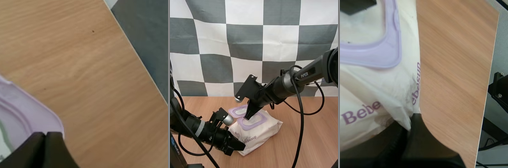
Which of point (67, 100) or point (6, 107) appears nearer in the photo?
point (6, 107)

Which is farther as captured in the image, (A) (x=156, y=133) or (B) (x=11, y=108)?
(A) (x=156, y=133)

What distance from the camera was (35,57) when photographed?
0.223m

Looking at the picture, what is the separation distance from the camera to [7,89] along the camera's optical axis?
20.0 centimetres

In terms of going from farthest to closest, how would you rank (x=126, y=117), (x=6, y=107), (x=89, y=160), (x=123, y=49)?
1. (x=123, y=49)
2. (x=126, y=117)
3. (x=89, y=160)
4. (x=6, y=107)

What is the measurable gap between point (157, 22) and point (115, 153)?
13.0cm

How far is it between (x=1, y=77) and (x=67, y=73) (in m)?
0.060

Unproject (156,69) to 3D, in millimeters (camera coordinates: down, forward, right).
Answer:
(-15, 260, 76)

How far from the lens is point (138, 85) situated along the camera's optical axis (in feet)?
0.861

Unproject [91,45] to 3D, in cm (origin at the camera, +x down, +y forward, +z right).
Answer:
(-4.0, 25.5, 0.8)

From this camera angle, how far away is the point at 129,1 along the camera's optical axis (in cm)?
25.1

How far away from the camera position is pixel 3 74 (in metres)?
0.204

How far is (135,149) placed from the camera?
0.237 metres

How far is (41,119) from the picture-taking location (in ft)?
0.668

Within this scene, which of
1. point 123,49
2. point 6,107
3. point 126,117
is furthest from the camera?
point 123,49

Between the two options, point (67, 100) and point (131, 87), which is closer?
point (67, 100)

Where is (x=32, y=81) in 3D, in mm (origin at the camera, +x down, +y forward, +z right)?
(-2, 214, -45)

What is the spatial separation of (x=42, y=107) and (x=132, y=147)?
0.306 feet

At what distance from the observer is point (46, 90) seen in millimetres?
217

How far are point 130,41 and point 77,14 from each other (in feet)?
0.210

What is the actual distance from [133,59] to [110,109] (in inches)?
2.62

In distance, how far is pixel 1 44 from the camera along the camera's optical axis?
21.2cm

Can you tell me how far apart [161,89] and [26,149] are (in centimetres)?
20.0
